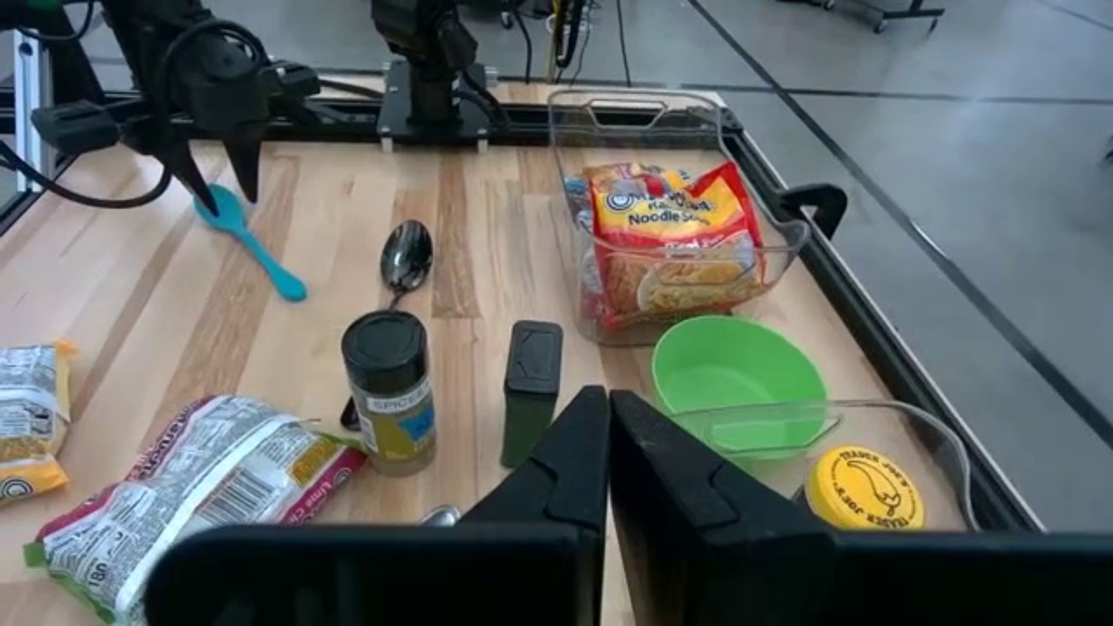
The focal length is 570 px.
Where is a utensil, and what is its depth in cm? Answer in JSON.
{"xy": [407, 249], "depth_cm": 48.0}
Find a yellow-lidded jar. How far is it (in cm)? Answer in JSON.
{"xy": [859, 489], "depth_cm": 24.9}
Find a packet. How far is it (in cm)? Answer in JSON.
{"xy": [37, 364], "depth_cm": 35.1}
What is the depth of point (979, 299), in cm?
198.6
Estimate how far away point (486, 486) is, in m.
0.358
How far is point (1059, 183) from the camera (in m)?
2.699
